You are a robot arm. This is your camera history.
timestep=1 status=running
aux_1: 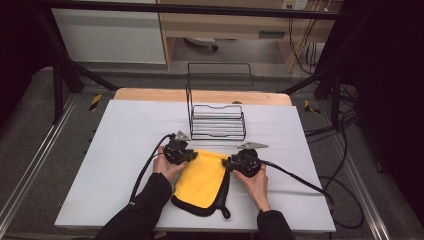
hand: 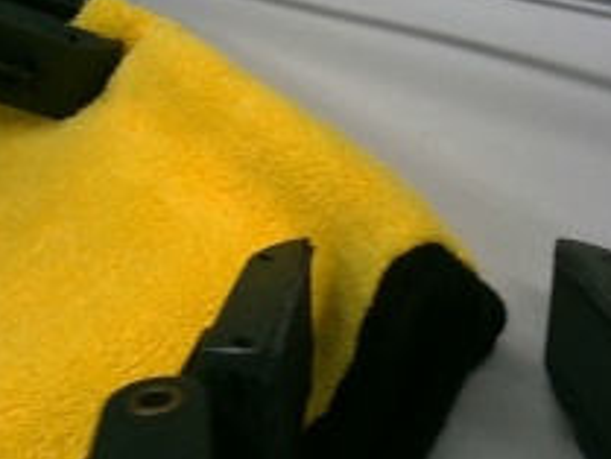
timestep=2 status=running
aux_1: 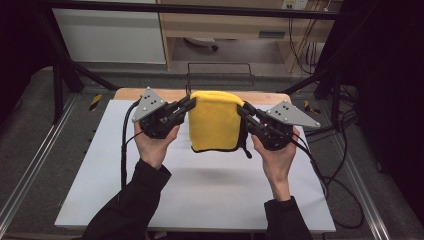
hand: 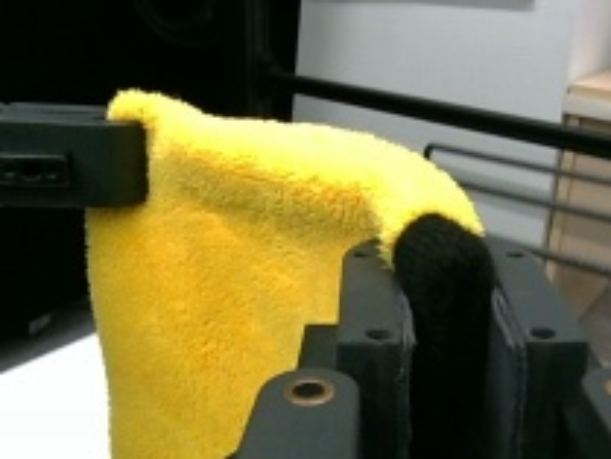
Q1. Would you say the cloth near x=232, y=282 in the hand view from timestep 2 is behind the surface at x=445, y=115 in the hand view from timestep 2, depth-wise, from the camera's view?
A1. nope

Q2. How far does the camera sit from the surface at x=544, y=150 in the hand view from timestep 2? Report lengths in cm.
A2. 147.0 cm

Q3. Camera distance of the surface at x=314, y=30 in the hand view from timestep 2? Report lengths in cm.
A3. 177.4 cm

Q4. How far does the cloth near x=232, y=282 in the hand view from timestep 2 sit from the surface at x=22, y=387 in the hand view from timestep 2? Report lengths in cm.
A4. 48.3 cm

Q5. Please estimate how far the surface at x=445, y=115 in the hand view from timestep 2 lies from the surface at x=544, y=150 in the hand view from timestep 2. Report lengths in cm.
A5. 38.1 cm

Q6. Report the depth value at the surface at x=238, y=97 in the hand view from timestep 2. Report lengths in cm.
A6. 162.9 cm

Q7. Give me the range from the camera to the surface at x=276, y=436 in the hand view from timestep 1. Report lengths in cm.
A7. 7.2 cm

